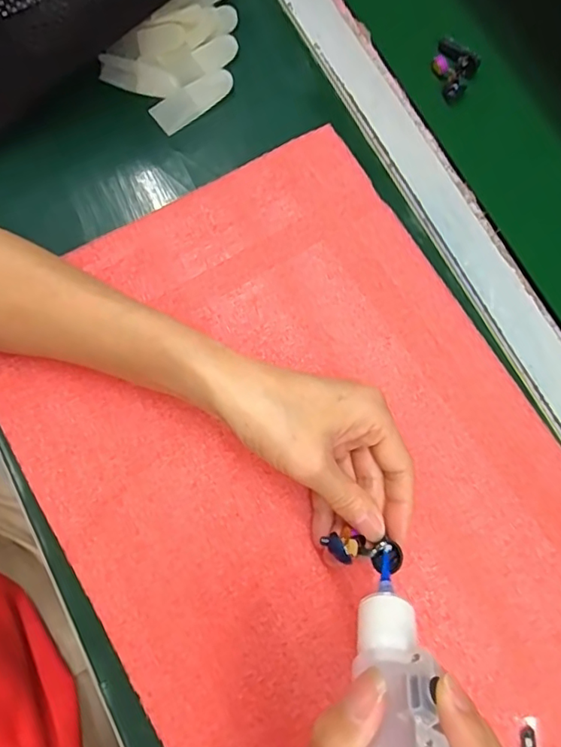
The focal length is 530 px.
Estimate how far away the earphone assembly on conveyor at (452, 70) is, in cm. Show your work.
Edges: (474, 52), (445, 100)
Real size ≈ 4.0 cm
Size in the image = √((474 - 445)² + (100 - 52)²) = 56 px
Distance from the camera = focal length × real size / size in the image = 530 × 4.0 / 56 = 37.9 cm
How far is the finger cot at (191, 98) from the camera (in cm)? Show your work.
Edges: (157, 124), (232, 76)
Real size ≈ 6.0 cm
Size in the image = √((232 - 157)² + (124 - 76)²) = 89 px
Distance from the camera = focal length × real size / size in the image = 530 × 6.0 / 89 = 35.7 cm
